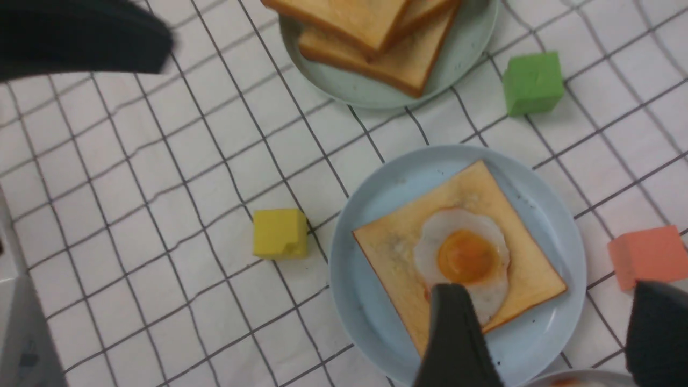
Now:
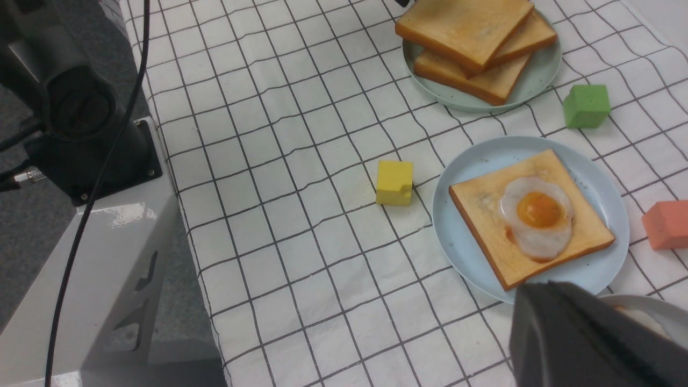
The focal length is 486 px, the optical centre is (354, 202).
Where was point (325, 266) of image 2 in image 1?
[207, 357]
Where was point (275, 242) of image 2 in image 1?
[146, 326]
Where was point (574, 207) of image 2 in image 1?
[513, 246]
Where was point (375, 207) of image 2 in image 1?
[265, 265]
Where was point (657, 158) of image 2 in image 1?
[632, 149]
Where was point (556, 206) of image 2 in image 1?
[487, 250]
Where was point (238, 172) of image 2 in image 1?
[95, 234]
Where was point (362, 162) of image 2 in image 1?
[243, 204]
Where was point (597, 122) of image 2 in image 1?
[550, 104]
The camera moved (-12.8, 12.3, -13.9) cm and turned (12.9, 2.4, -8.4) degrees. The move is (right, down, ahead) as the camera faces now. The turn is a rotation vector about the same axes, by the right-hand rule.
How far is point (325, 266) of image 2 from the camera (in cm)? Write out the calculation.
Match in image 1: (207, 357)
Lens distortion: small
Corrected for the turn = (207, 357) rotated by (-12.9, -2.4, 8.4) degrees = (136, 464)
Parallax in y = 464 - 266 = 198 px
Pixels from centre = 464 - 202 = 262 px
Depth = (focal length * move down - pixels from centre * move ahead) / parallax = (486 * 12.3 - 262 * (-13.9)) / 198 = (5977.8 - (-3641.8)) / 198 = 9619.6 / 198 = 48.6 cm
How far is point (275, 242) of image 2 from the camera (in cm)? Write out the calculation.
Match in image 1: (146, 326)
Lens distortion: small
Corrected for the turn = (146, 326) rotated by (-12.9, -2.4, 8.4) degrees = (77, 417)
Parallax in x = 77 - 275 = -198 px
Pixels from centre = 77 - 354 = -277 px
Depth = (focal length * move right - pixels from centre * move ahead) / parallax = (486 * (-12.8) - (-277) * (-13.9)) / (-198) = (-6220.8 - 3850.3) / (-198) = -10071.1 / (-198) = 50.9 cm
